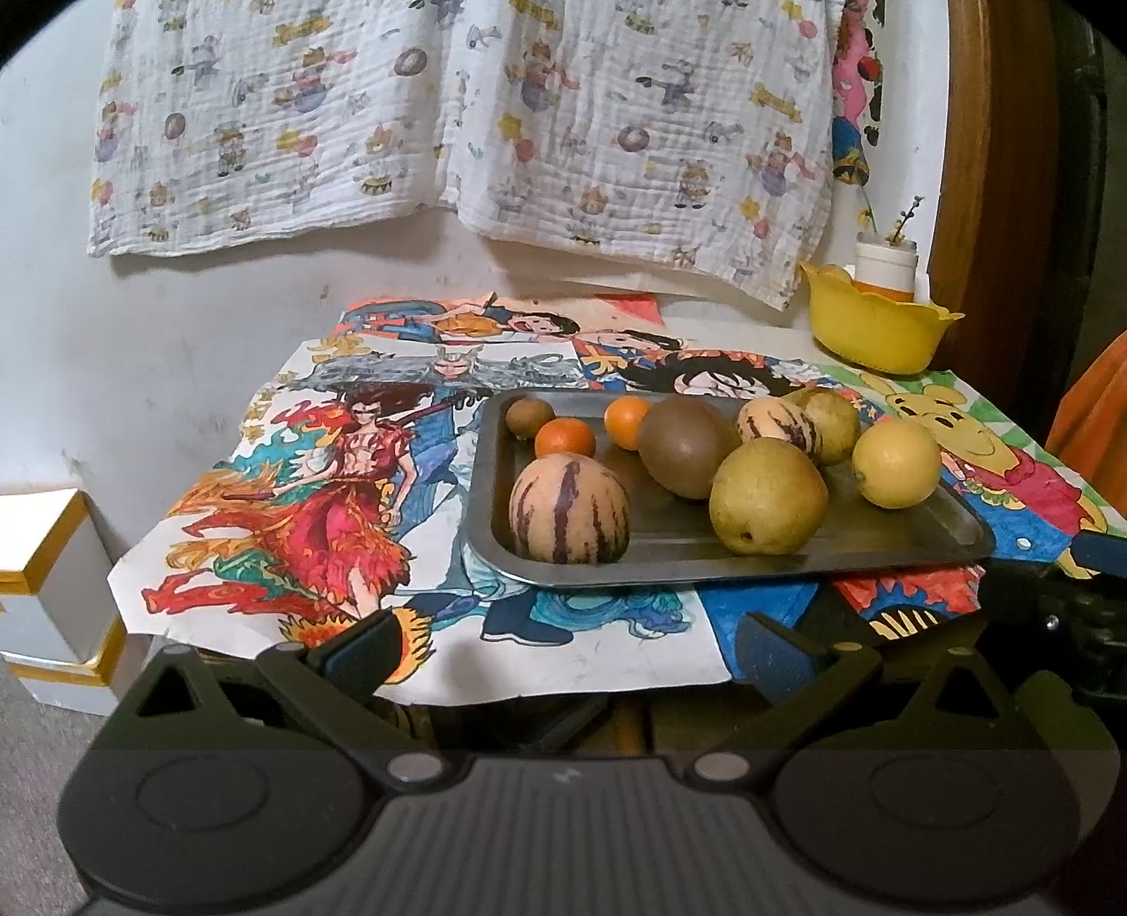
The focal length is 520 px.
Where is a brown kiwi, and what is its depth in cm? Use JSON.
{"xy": [682, 446], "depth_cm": 25.8}
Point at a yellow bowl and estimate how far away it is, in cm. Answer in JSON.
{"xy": [873, 332], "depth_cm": 49.5}
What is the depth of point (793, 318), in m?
0.65
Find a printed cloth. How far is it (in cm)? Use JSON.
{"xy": [458, 120], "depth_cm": 43.6}
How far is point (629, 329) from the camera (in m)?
0.57
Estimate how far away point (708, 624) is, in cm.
19.8
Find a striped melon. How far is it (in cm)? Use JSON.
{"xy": [570, 509], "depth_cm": 20.0}
